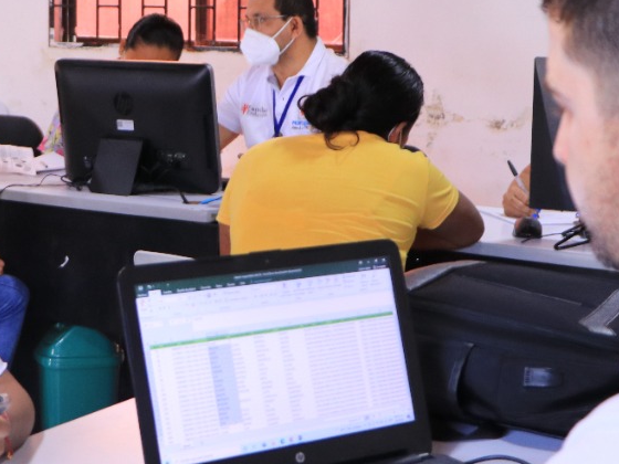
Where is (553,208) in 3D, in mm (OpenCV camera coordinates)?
(551, -55, 2849)

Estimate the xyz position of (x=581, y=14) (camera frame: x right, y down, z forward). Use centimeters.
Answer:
(18, -14, 83)

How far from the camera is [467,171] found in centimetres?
513

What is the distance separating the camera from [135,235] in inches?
134

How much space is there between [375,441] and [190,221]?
6.10ft

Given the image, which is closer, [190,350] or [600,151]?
[600,151]

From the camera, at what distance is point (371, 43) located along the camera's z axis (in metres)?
5.22

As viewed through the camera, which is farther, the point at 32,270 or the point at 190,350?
the point at 32,270

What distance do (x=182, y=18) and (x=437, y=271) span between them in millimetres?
4074

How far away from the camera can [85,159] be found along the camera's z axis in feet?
11.6

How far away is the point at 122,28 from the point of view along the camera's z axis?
19.5ft

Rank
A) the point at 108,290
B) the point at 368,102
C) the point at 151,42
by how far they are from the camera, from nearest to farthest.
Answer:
the point at 368,102, the point at 108,290, the point at 151,42

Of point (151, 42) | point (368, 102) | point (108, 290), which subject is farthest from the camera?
point (151, 42)

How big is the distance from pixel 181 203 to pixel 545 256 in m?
1.00

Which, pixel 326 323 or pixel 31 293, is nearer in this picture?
pixel 326 323

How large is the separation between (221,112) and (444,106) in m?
0.97

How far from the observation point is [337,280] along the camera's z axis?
1476 millimetres

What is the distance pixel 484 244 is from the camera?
285cm

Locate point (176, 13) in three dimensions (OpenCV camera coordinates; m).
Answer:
(-0.63, -1.03, 5.75)

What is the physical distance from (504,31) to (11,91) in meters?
2.64

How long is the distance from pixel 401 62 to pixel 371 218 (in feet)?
1.27

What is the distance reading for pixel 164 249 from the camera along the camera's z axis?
3.39 m

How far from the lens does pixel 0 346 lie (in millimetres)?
3479
